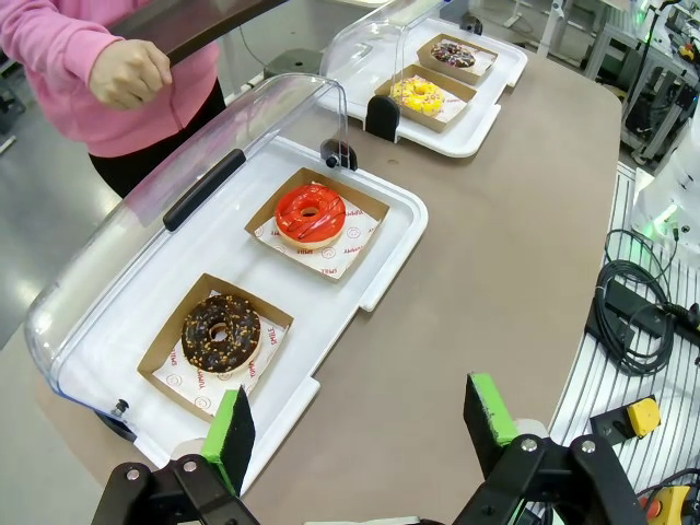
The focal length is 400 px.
What gripper opening do I need for the red-glazed donut near (310, 213) (cm)?
About 8.7 cm.
closer to camera: the chocolate nut donut near (222, 327) or the red-glazed donut near (310, 213)?
The chocolate nut donut.
